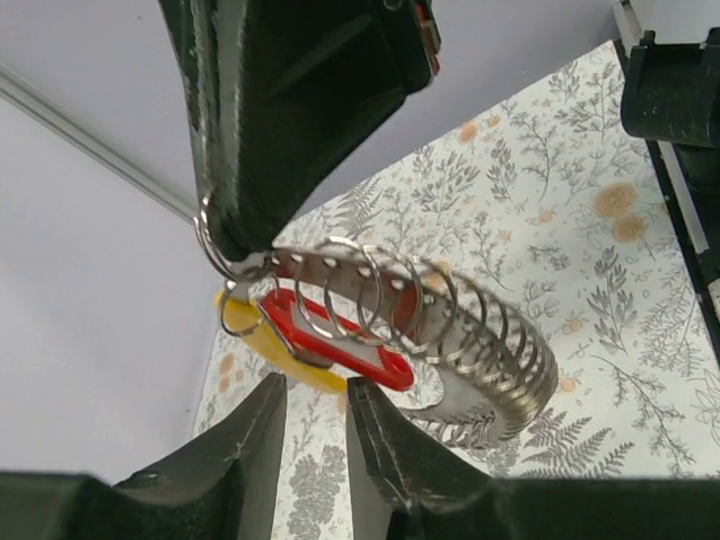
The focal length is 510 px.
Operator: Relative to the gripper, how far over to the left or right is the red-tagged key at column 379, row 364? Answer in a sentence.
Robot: The arm's lateral step to align the jaws with the red-tagged key at column 379, row 364 is 18mm to the right.
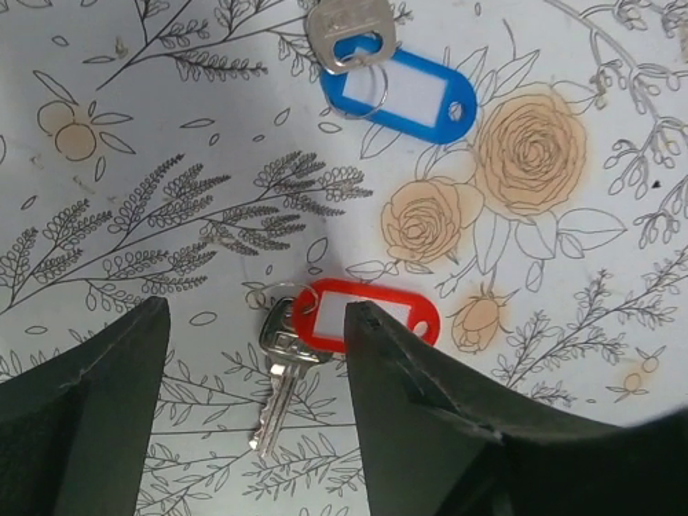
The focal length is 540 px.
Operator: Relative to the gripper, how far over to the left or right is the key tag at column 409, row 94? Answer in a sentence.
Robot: The arm's lateral step to align the jaws with the key tag at column 409, row 94 is 45mm to the right.
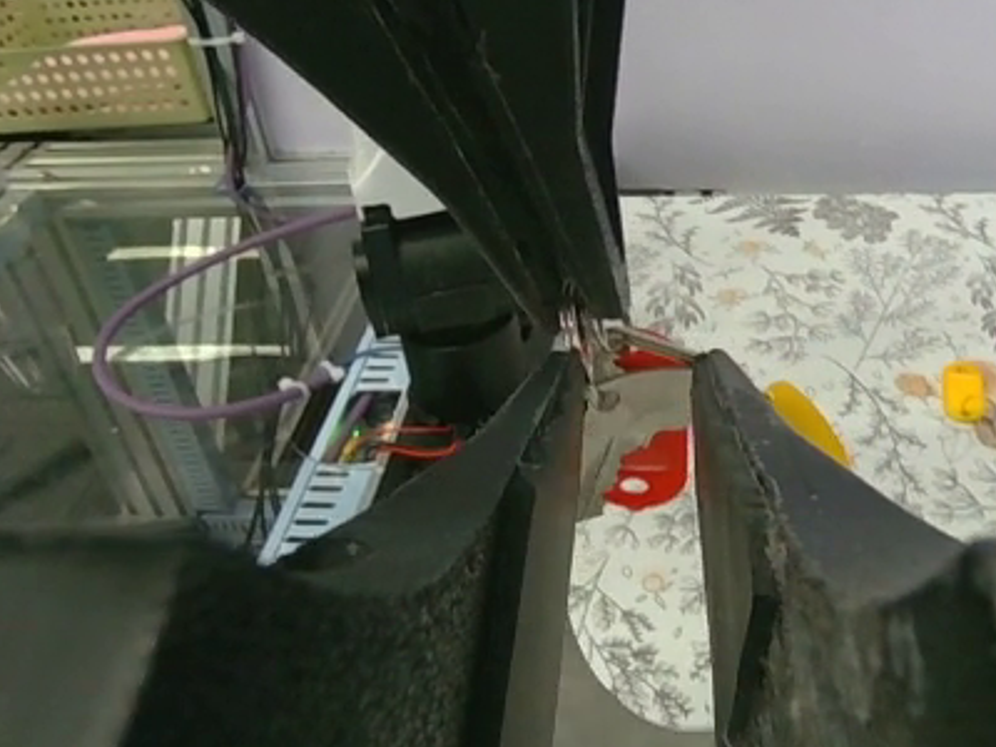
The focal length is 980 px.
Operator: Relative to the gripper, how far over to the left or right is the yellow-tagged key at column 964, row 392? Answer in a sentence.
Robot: The arm's lateral step to align the jaws with the yellow-tagged key at column 964, row 392 is 175mm to the right.
